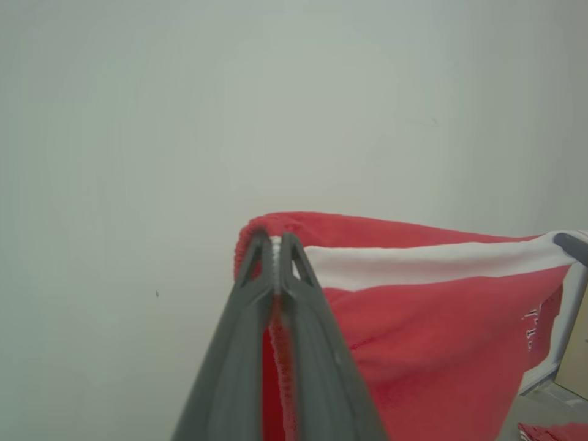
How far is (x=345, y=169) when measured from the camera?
0.489 meters

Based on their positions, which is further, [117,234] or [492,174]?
[492,174]

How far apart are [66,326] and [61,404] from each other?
0.093 metres

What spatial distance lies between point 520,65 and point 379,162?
45.7cm

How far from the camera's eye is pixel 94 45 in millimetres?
279

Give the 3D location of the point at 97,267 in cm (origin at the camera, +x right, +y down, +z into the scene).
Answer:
(-21.3, 5.1, 29.9)

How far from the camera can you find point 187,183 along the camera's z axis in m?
0.345

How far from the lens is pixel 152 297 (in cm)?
33.5

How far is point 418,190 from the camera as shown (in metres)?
0.600

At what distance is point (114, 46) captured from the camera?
0.951ft

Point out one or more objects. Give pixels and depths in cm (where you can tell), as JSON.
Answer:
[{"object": "broad white band", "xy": [423, 264]}, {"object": "red scrap", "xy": [563, 432]}, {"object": "pale wall", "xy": [55, 154], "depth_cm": 26.8}]

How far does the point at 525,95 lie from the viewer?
0.727m

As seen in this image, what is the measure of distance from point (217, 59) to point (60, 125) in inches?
7.43

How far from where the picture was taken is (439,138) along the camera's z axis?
60.5 cm

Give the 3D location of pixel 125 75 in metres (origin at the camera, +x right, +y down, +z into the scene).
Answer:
(-0.175, -0.152, 0.296)

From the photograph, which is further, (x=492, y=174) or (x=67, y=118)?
(x=492, y=174)

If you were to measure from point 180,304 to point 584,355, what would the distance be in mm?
1343

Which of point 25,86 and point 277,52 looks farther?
point 277,52
